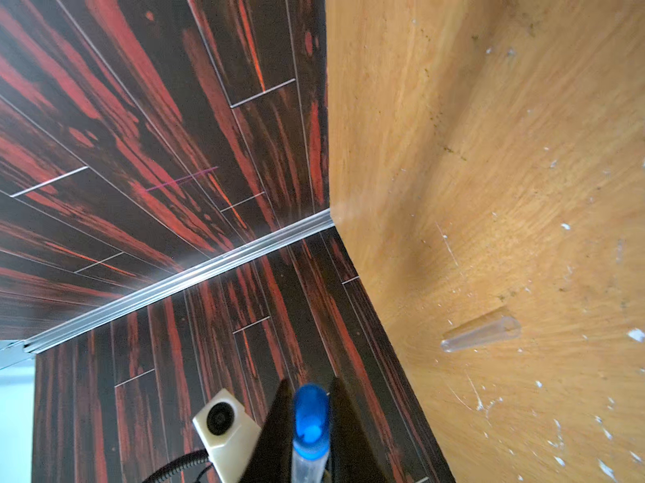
Prompt: So how far away from us is the blue stopper located at <310, 412> in this picture? Roughly is fine. Don't use digits.
Response: eight centimetres

Prompt: Compare the depth of point <143, 275> and point <552, 454>; which is closer to the camera?
Response: point <552, 454>

Prompt: What's the z-distance of point <102, 357> from the camera? Roughly is fine. Don't use digits.
Response: seventy-five centimetres

Prompt: Please give distance of point <390, 353> from the blue stopper located at <310, 412>. Roughly is fine. Don't use digits.
Response: seventy centimetres

Prompt: Between point <445, 415> and point <172, 427>, what's closest to the camera?
Response: point <445, 415>

